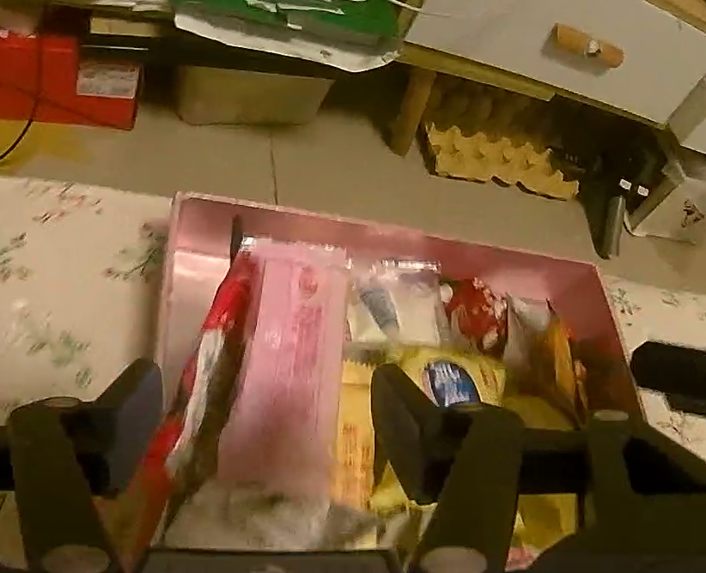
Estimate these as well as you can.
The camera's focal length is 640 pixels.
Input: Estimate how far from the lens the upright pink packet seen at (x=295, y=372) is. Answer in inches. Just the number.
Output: 8.8
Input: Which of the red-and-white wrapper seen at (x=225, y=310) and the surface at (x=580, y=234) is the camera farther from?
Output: surface at (x=580, y=234)
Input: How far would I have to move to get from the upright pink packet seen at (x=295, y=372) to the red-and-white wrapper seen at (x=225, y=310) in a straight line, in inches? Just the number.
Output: 1.6
